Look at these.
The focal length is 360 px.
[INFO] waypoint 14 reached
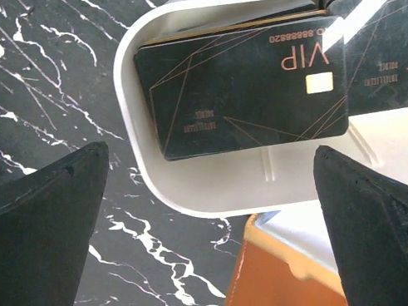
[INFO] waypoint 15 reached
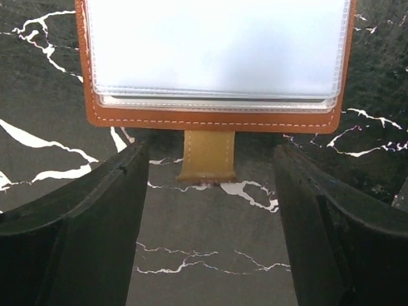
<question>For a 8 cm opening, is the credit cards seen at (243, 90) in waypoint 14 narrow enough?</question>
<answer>Yes</answer>
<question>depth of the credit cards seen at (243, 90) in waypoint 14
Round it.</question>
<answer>~16 cm</answer>
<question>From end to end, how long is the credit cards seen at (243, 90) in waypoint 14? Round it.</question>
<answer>~9 cm</answer>
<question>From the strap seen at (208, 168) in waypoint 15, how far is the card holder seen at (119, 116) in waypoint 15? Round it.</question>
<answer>~4 cm</answer>
